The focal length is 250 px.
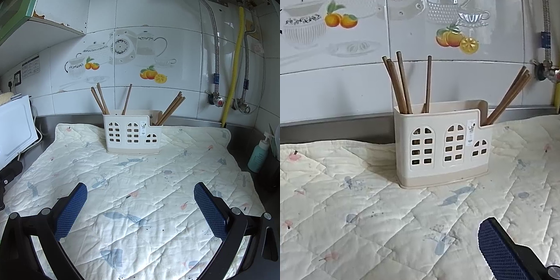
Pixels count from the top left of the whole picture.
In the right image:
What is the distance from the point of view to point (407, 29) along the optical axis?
477mm

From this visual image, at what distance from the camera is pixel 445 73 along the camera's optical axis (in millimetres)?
529

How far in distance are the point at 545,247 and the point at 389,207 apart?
0.261 metres

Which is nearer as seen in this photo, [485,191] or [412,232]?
[412,232]

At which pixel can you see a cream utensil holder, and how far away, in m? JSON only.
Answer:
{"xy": [442, 147], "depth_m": 0.447}

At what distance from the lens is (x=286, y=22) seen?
407 millimetres

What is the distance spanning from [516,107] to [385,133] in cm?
32.9

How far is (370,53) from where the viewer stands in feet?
1.562

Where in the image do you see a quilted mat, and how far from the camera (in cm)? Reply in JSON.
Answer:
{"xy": [416, 251], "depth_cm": 31.0}

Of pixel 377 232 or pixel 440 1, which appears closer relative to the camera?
pixel 377 232

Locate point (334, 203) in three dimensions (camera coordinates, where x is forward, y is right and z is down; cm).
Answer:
(40.6, -14.7, 11.0)

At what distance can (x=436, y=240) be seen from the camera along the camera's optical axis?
33.2 centimetres

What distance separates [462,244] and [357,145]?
290mm

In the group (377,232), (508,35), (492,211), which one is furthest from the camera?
(508,35)

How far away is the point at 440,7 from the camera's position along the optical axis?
0.474 meters

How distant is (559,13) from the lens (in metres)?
0.538

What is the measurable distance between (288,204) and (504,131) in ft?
1.609

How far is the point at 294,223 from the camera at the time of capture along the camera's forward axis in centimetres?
34.5

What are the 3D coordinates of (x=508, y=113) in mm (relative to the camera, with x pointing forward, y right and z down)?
(577, 215, -64)
